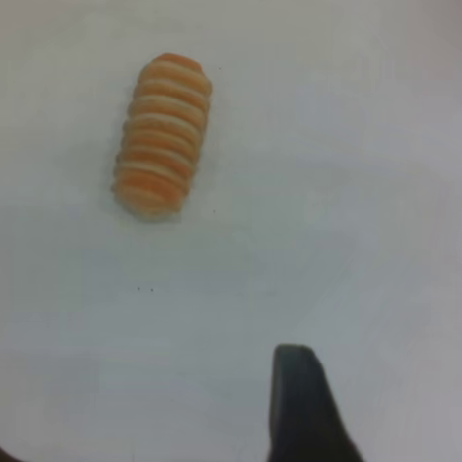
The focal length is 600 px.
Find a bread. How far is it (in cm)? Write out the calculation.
Position in the image: (161, 135)
Endpoints: (123, 128), (201, 146)
Size in pixels = sqrt((201 - 123)^2 + (146 - 128)^2) = 80 px
Actual size: about 6.3 cm
Distance = focal length * actual size / size in pixels = 600 * 6.3 / 80 = 47.2 cm
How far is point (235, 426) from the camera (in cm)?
40.3
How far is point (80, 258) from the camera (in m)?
0.457
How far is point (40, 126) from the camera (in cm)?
51.0
